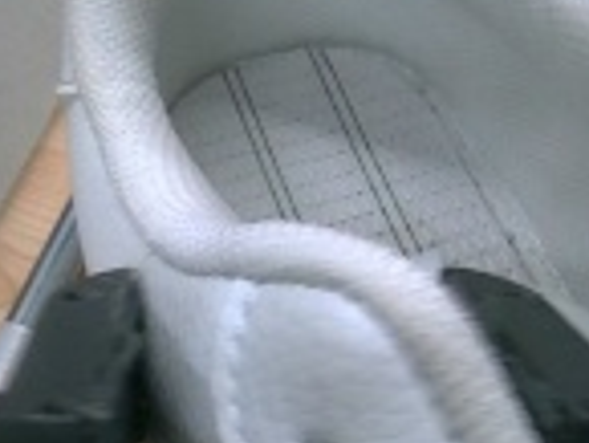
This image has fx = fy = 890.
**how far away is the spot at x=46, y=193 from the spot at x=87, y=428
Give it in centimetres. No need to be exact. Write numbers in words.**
fifteen centimetres

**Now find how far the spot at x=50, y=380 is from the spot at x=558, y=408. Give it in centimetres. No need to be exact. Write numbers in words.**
four centimetres

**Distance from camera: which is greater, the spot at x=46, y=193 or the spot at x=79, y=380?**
the spot at x=46, y=193

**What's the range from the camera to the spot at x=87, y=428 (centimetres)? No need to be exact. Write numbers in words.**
seven centimetres

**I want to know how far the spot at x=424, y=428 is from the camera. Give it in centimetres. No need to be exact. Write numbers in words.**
seven centimetres

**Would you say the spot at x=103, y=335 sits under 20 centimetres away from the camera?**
yes

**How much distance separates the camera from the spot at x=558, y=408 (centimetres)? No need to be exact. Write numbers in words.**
seven centimetres

